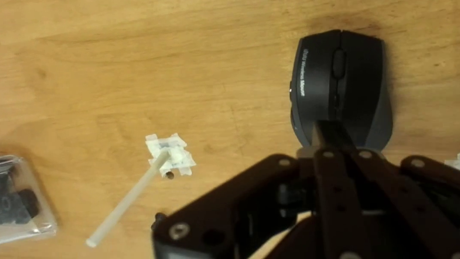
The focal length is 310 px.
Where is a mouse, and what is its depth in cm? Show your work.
Location: (339, 92)
Edge pixels: (290, 86), (388, 91)
Span in the image = √((388 - 290)² + (91 - 86)²) = 98 px
Real span ≈ 6.4 cm
Distance from the camera = focal length · real span / span in the image = 310 · 6.4 / 98 = 20.2 cm
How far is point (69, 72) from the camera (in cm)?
29.1
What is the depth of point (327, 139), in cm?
14.4
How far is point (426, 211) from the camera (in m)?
0.087
